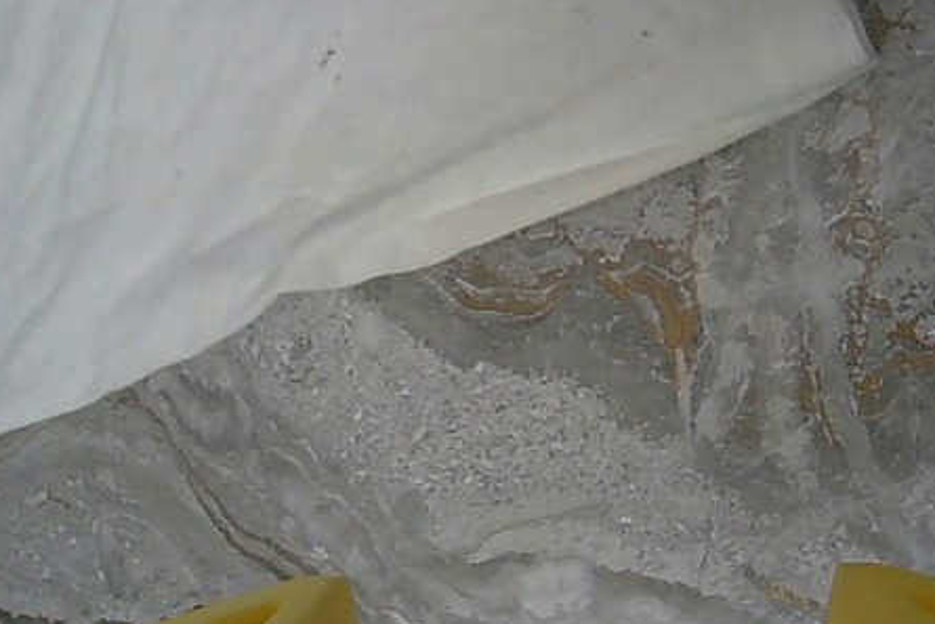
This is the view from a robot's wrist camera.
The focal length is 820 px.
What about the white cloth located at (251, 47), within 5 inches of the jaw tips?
No.
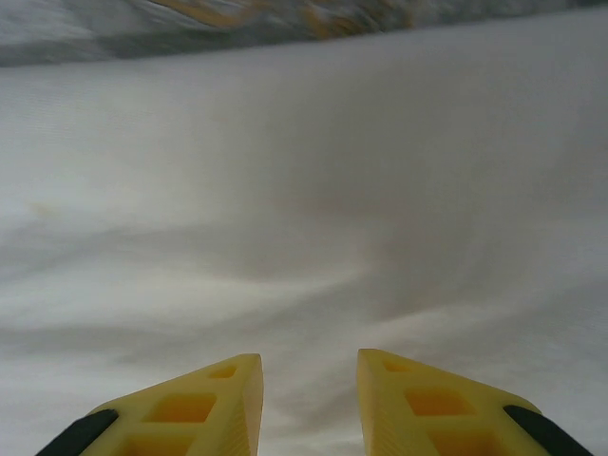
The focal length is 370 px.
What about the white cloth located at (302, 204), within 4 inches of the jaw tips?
Yes.
